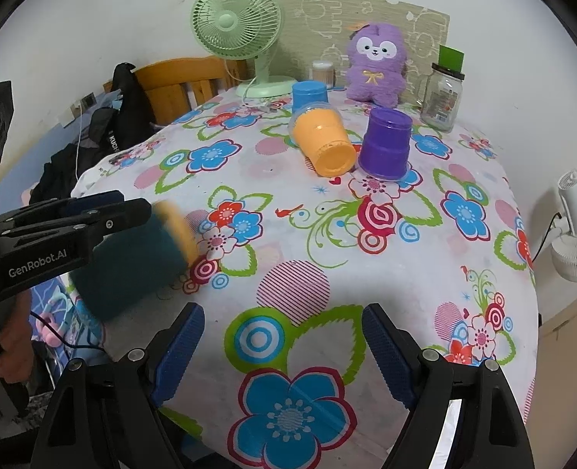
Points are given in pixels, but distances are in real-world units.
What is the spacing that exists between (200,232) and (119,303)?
113mm

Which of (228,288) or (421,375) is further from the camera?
(228,288)

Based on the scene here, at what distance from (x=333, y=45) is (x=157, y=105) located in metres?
0.792

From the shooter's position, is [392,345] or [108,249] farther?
[108,249]

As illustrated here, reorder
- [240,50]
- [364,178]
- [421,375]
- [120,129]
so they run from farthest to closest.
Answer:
[120,129]
[240,50]
[364,178]
[421,375]

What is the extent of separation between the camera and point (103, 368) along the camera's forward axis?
57 millimetres

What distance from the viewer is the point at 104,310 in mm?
145

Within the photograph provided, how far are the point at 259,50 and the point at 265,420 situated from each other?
606 millimetres

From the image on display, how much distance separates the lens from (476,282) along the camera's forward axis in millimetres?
179

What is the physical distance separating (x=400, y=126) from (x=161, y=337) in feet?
0.920

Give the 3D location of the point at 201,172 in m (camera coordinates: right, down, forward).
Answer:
(-0.122, -0.088, 0.310)

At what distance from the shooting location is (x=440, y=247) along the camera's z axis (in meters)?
0.209

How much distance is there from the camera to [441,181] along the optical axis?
0.277m

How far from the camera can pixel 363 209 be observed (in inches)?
9.72

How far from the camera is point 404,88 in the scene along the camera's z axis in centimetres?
41.6

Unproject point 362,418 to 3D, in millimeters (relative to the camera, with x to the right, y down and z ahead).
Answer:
(53, 128, 123)

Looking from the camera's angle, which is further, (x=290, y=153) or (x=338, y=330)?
(x=290, y=153)

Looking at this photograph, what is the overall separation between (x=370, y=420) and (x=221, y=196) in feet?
0.885

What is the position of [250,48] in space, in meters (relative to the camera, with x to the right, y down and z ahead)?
(-0.081, -0.409, 0.396)

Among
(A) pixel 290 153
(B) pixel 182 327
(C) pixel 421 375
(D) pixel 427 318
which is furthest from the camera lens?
(A) pixel 290 153

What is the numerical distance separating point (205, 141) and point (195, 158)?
0.053 meters

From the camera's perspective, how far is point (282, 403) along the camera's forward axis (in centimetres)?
13.4

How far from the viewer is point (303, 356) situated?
0.157 metres
